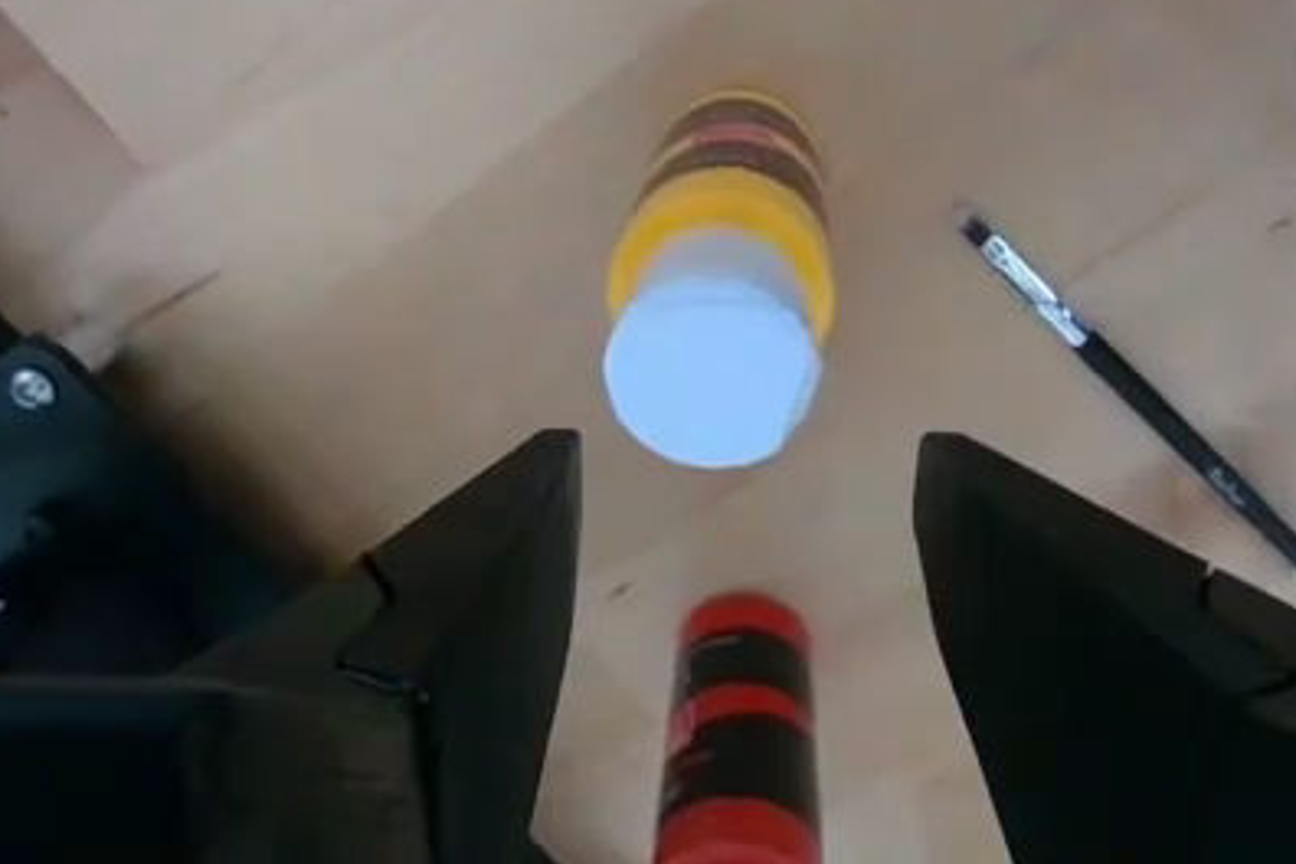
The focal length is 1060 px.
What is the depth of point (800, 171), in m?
0.175
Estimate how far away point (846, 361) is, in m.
0.238
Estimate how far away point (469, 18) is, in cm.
21.7
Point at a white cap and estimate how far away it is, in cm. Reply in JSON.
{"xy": [715, 351], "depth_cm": 13.2}
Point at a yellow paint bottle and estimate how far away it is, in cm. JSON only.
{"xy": [721, 266], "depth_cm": 13.4}
